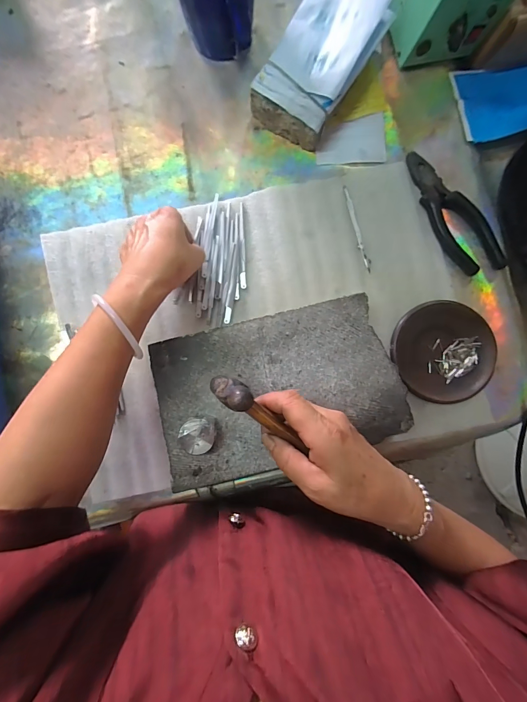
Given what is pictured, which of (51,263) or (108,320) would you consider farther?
(51,263)

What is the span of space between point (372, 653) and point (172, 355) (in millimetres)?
270

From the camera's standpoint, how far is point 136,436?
38.3 cm

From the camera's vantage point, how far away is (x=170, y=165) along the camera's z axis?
0.399 meters

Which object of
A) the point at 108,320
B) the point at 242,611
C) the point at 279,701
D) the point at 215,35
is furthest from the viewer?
the point at 215,35

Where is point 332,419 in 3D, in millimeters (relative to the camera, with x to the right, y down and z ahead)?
(54, 53, 255)

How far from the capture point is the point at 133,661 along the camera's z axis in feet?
0.633

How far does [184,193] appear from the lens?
1.312 feet

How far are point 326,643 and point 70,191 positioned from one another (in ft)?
1.665

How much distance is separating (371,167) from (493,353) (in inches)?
10.19

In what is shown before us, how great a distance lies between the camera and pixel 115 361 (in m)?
0.260

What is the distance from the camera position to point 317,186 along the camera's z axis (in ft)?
1.285

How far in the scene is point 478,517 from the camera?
905 millimetres

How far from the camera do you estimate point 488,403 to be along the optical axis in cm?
37.2

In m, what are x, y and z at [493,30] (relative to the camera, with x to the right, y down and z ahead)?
(0.262, -0.365, 0.372)

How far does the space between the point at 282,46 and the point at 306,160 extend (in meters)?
0.119

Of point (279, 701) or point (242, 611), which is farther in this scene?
point (242, 611)

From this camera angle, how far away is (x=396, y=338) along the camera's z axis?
1.224ft

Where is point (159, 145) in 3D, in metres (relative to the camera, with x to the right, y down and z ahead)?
(-0.127, -0.251, 0.399)

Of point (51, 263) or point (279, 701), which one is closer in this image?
point (279, 701)

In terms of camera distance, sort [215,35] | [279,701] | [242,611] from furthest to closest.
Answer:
[215,35] > [242,611] > [279,701]

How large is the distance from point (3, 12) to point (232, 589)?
2.322ft

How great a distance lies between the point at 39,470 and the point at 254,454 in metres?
0.178
